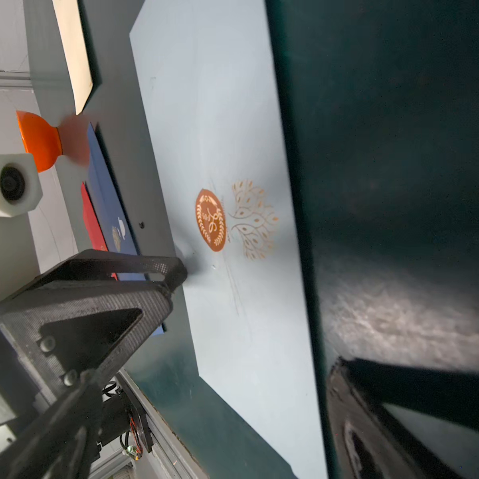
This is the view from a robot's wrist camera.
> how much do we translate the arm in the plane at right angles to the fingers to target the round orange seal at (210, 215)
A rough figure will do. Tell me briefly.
Just 1 millimeter to the left and 35 millimeters up.
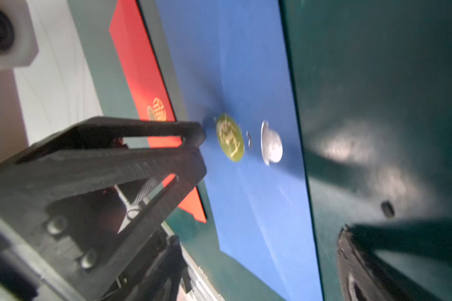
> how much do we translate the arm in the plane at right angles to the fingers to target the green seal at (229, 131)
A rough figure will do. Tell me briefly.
Just 18 millimeters to the left and 28 millimeters up.
